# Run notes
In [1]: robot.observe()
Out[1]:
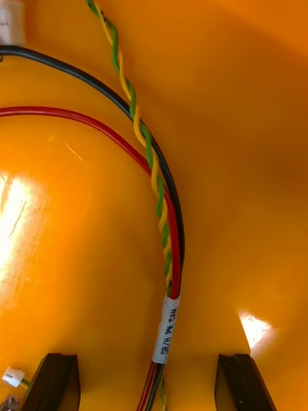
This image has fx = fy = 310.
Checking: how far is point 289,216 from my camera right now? I'd estimate 8.2 centimetres.
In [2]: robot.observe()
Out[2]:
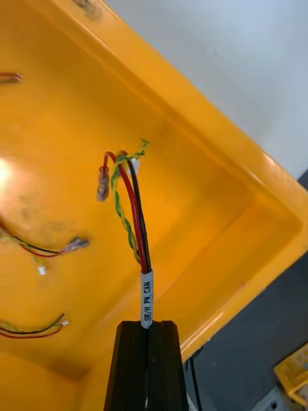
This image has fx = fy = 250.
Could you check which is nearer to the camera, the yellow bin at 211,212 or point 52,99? Point 52,99, I think.
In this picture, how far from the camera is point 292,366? Its depth is about 158.4 centimetres.
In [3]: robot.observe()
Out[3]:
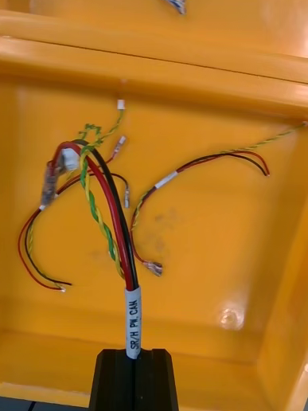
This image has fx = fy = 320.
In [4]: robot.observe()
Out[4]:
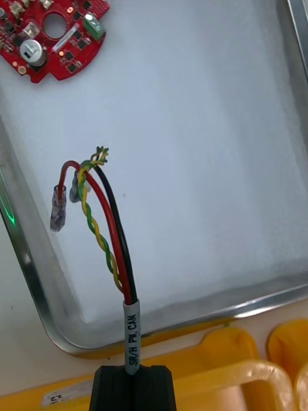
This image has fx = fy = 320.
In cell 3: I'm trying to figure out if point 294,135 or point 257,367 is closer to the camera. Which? Point 294,135 is closer.
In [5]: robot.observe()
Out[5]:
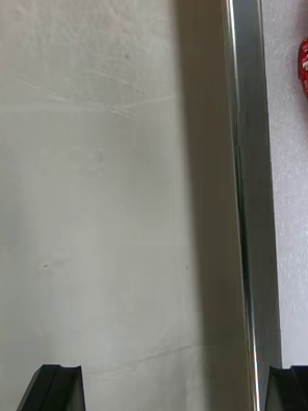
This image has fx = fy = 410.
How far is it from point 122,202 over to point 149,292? 3.5 centimetres or so.
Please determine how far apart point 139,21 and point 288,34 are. Roughly 5.7 centimetres.
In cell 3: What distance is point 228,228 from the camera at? Approximately 31.4 centimetres.
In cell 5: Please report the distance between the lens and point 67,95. Depth: 12.9 centimetres.
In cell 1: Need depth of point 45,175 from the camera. That's 7.8 centimetres.
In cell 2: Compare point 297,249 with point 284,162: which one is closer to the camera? Point 297,249 is closer.
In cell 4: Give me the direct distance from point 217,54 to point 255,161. It's about 9.1 centimetres.
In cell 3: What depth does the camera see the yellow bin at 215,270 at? Its depth is about 32.7 centimetres.
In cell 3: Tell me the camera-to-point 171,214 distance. About 30.7 centimetres from the camera.
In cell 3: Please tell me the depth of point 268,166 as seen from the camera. Around 29.9 centimetres.
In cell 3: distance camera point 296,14 It's 26.2 centimetres away.
